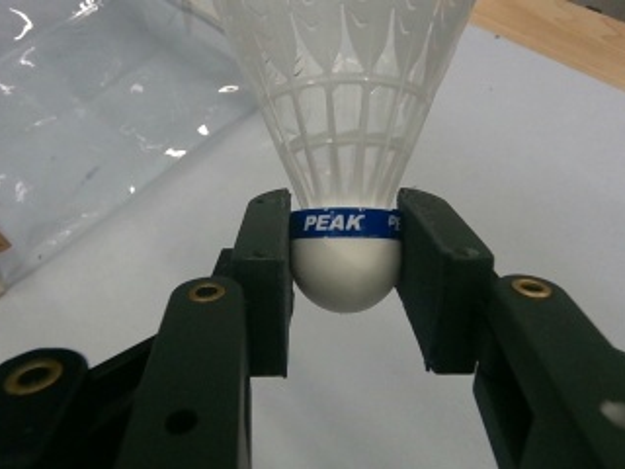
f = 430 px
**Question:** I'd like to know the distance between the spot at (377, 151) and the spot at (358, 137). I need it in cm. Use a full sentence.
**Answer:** The spot at (358, 137) lies at a distance from the spot at (377, 151) of about 0.6 centimetres.

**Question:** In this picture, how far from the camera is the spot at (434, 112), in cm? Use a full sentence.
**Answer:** The spot at (434, 112) has a depth from the camera of 29.0 centimetres.

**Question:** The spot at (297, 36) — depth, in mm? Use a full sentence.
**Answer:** In this image, the depth of the spot at (297, 36) is roughly 89 millimetres.

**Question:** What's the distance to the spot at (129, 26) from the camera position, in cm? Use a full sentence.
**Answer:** In this image, the depth of the spot at (129, 26) is roughly 36.1 centimetres.

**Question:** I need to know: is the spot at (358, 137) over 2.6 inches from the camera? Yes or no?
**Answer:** yes

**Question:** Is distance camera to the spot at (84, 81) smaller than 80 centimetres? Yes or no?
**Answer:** yes

